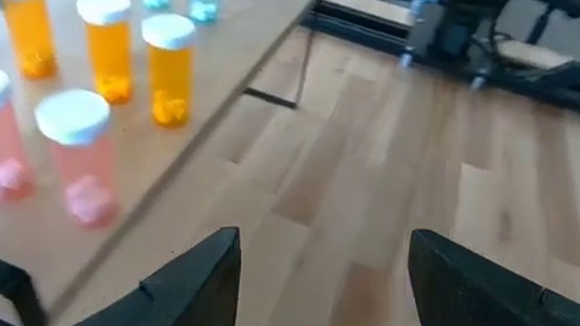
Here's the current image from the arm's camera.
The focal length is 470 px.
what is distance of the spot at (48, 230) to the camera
21.5 cm
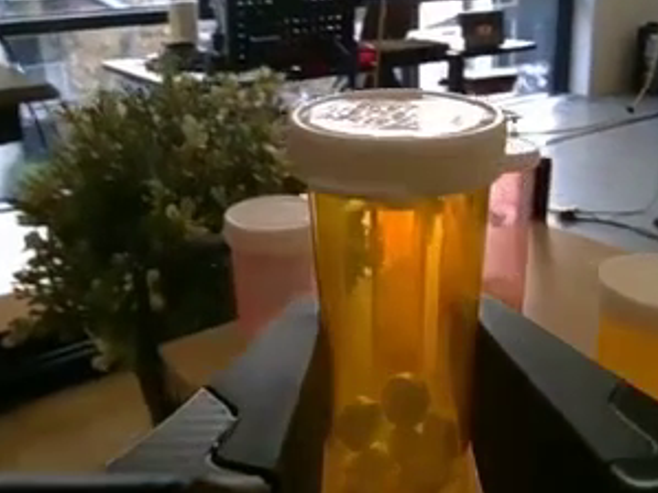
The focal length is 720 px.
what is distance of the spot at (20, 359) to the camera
49.8 cm
